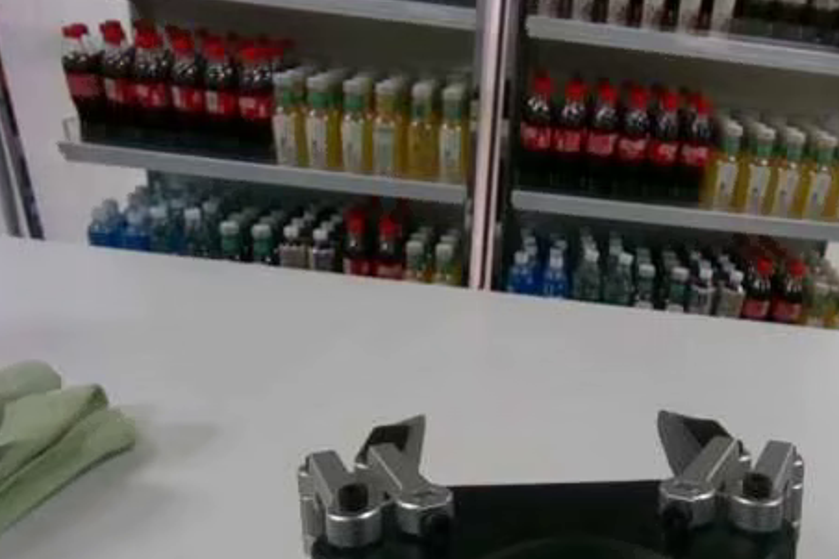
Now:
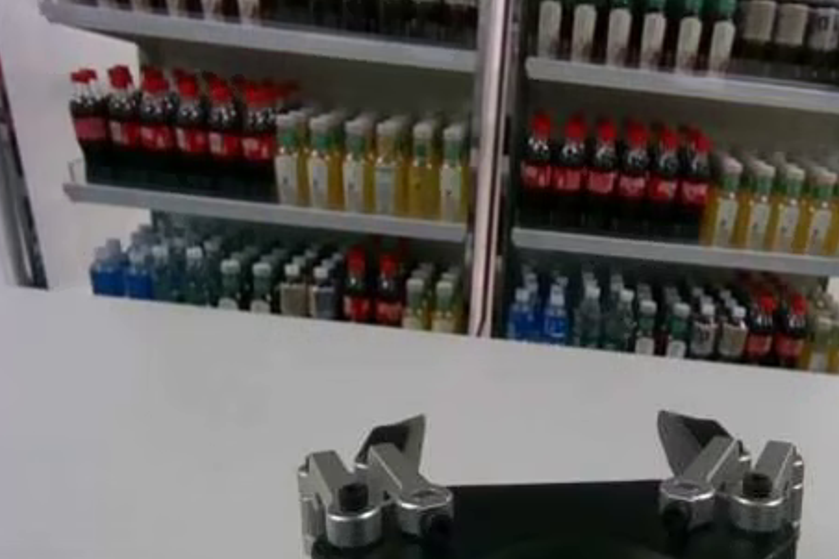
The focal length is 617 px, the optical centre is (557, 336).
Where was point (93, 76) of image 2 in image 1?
[85, 31]
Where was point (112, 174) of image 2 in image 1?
[106, 133]
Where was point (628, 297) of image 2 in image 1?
[627, 260]
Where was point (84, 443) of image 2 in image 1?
[103, 386]
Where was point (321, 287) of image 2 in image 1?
[320, 249]
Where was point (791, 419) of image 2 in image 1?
[786, 372]
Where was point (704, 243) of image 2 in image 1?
[704, 207]
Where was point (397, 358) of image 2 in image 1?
[402, 311]
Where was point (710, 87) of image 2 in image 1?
[711, 48]
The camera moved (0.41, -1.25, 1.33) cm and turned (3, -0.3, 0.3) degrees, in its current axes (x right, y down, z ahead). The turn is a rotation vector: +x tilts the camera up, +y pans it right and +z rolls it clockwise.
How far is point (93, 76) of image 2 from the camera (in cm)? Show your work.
Same point in image 1: (85, 31)
Lens distortion: small
Corrected for the turn = (85, 31) rotated by (-3, 0.3, -0.3) degrees = (100, 74)
Disparity in x = 100 - 93 = 7 px, too small to triangulate
Depth ~ 131.4 cm
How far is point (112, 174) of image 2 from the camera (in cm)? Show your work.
Same point in image 1: (106, 133)
Lens distortion: small
Corrected for the turn = (106, 133) rotated by (-3, 0.3, -0.3) degrees = (117, 171)
Disparity in x = 117 - 112 = 5 px, too small to triangulate
Depth ~ 134.2 cm
